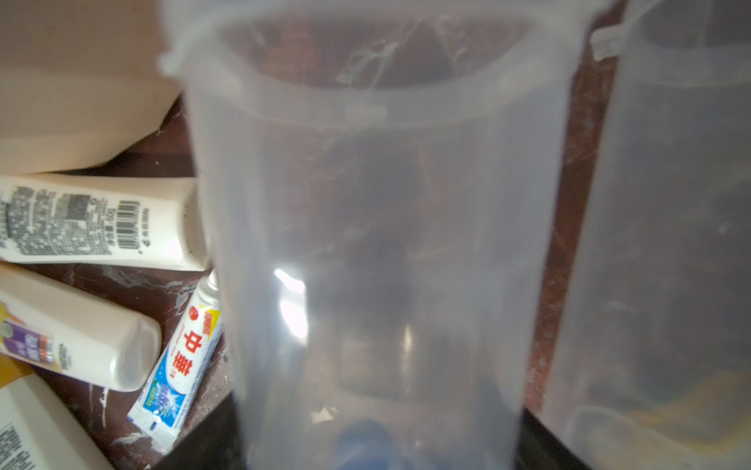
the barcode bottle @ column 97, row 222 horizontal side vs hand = left
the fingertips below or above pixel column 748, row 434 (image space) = above
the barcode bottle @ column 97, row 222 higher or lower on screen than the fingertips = higher
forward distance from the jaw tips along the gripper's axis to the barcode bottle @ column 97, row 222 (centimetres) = 4
